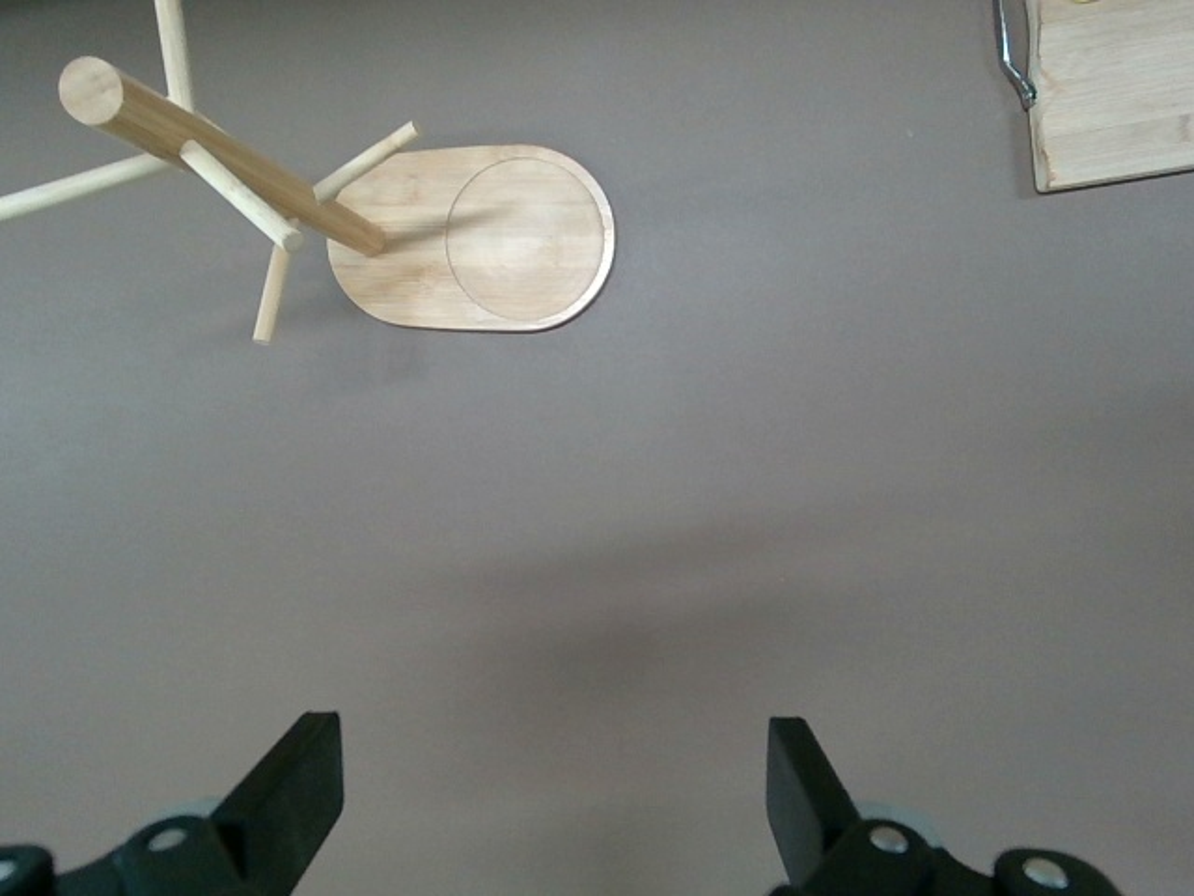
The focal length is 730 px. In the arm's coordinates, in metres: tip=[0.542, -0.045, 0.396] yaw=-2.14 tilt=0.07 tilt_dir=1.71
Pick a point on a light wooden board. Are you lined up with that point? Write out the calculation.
Light wooden board: at (499, 232)
Going straight down, the gripper lands at: (615, 468)
Error right in the image ≈ -0.083 m
Error up in the image ≈ 0.180 m
Image right, in the arm's axes = (cos(yaw), sin(yaw)) = (cos(-2.14), sin(-2.14)) = (-0.539, -0.842)
Image up, in the arm's axes = (-sin(yaw), cos(yaw)) = (0.842, -0.539)
Move = error right × image right + error up × image up = -0.083 × (-0.539, -0.842) + 0.180 × (0.842, -0.539) = (0.196, -0.027) m
Goal = tip + move = (0.542, -0.045) + (0.196, -0.027) = (0.738, -0.072) m
Length of the move = √(0.196² + (-0.027)²) = 0.198 m
Lined up (within 0.02 m)? 0.198 ≥ 0.02, so no
